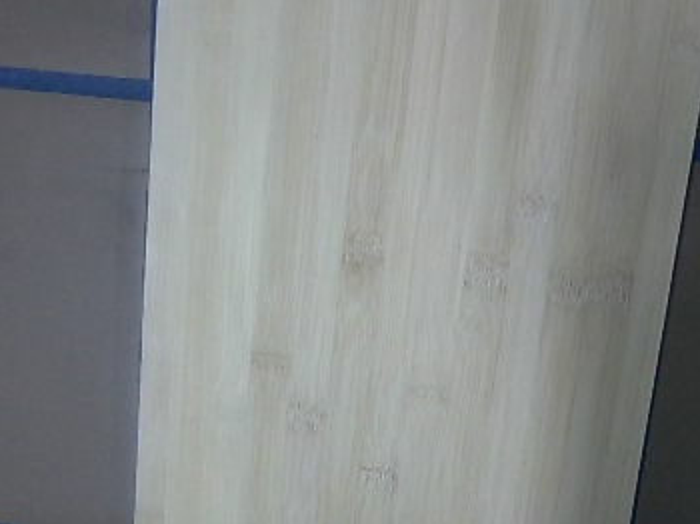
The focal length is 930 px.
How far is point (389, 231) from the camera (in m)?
0.425
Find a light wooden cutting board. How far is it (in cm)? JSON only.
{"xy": [419, 239], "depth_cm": 42.5}
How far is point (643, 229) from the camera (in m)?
0.419
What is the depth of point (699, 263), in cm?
42.8
